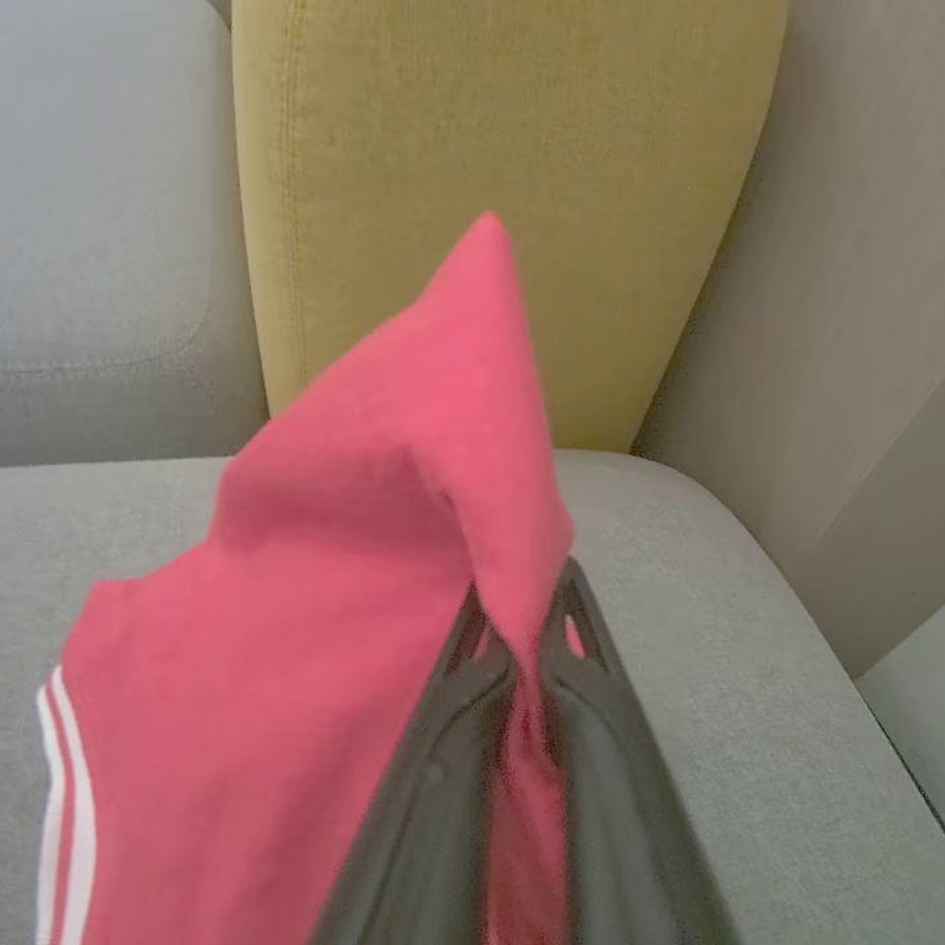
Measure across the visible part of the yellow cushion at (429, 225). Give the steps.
Real span ≈ 30.1 cm
Endpoints: (244, 225), (725, 225)
Span in the image = 725 − 244 = 481 px
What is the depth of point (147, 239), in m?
0.52
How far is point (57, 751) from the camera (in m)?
0.22
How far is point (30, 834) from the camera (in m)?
0.20
